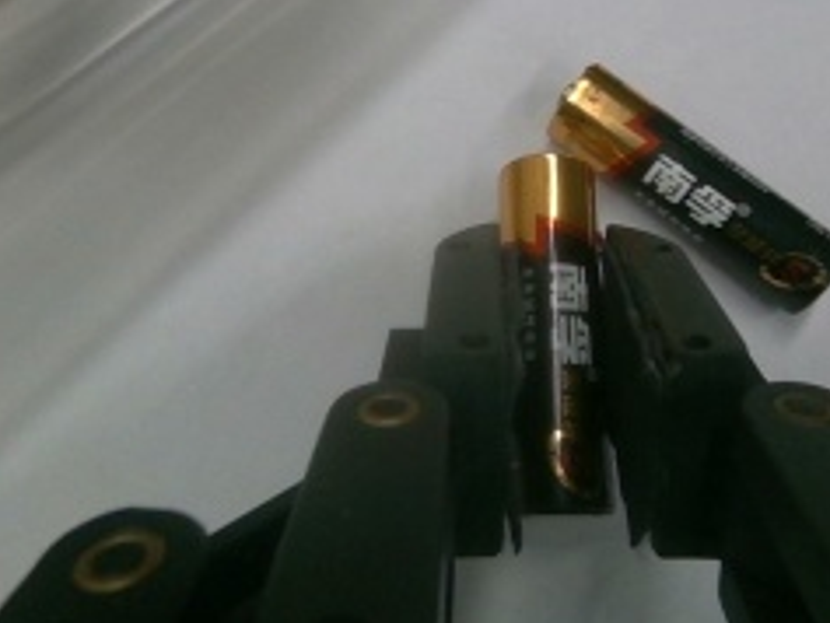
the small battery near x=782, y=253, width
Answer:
1.2 cm
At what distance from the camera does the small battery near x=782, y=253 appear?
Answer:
11.3 cm
